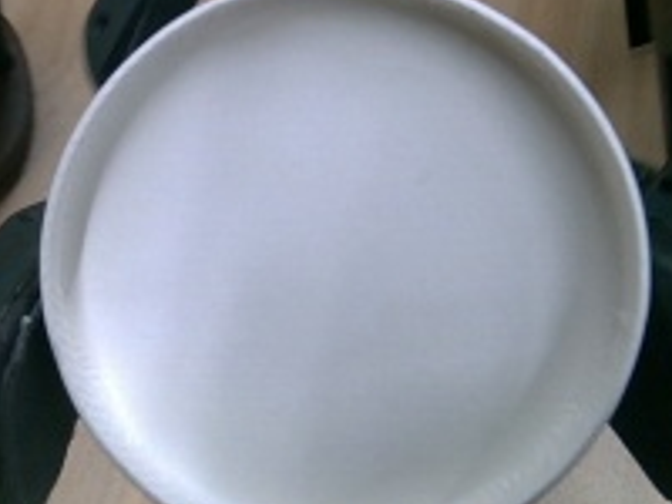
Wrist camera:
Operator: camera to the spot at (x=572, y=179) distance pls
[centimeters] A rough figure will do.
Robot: About 7 cm.
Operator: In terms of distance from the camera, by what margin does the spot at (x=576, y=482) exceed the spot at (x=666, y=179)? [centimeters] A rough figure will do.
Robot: About 8 cm.
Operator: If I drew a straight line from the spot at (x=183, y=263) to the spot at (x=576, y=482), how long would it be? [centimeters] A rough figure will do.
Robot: About 16 cm.
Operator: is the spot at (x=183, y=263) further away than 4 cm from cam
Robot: Yes.
